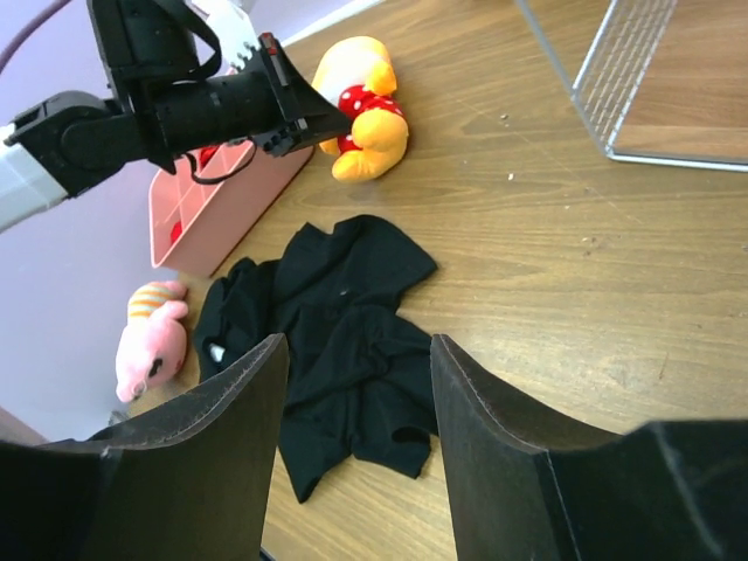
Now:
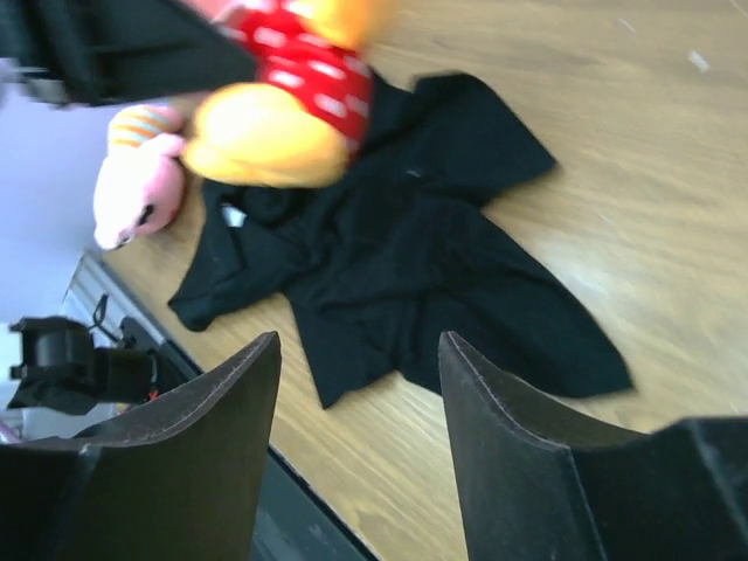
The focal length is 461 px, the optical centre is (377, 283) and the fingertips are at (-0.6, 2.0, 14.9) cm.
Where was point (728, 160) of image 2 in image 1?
[543, 239]
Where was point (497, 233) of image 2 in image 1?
[405, 324]
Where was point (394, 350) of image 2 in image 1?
[344, 435]
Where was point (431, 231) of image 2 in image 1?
[357, 333]
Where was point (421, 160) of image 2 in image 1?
[347, 282]
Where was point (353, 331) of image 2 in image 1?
[313, 426]
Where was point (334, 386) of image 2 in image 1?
[305, 479]
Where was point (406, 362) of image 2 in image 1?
[355, 444]
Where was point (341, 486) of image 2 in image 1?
out of view
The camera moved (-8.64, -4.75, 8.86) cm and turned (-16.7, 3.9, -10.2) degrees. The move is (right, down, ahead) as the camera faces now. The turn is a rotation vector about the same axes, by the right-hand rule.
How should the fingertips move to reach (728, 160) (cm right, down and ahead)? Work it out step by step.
Same point in image 1: (543, 239)
Lens distortion: small
Corrected for the turn = (543, 239) rotated by (16.7, -3.9, 10.2) degrees = (535, 129)
Parallax in x = 535 − 728 = -193 px
Pixels from centre = 535 − 377 = 158 px
Depth = (focal length × move right − pixels from centre × move ahead) ÷ parallax = (461 × (-8.64) − 158 × 8.86) ÷ (-193) = (-3983.04 − 1399.88) ÷ (-193) = -5382.92 ÷ (-193) = 27.9 cm
Right of the camera ≈ 21.6 cm
Down from the camera ≈ -7.5 cm
Offset = (right, down, depth) − fingertips = (21.6, -7.5, 27.9) − (-0.6, 2.0, 14.9) = (22.2, -9.5, 13.0) cm
Between the fingers? no
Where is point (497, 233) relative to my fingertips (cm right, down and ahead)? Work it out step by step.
Same point in image 1: (405, 324)
Lens distortion: small
Corrected for the turn = (405, 324) rotated by (16.7, -3.9, 10.2) degrees = (378, 191)
Parallax in x = 378 − 497 = -119 px
Pixels from centre = 378 − 377 = 1 px
Depth = (focal length × move right − pixels from centre × move ahead) ÷ parallax = (461 × (-8.64) − 1 × 8.86) ÷ (-119) = (-3983.04 − 8.86) ÷ (-119) = -3991.9 ÷ (-119) = 33.5 cm
Right of the camera = (x − centre x) × depth ÷ focal length = (497 − 377) × 33.5 ÷ 461 = 8.7 cm
Down from the camera = (y − centre y) × depth ÷ focal length = (233 − 283) × 33.5 ÷ 461 = -3.6 cm
Offset = (right, down, depth) − fingertips = (8.7, -3.6, 33.5) − (-0.6, 2.0, 14.9) = (9.3, -5.6, 18.6) cm
Between the fingers? no
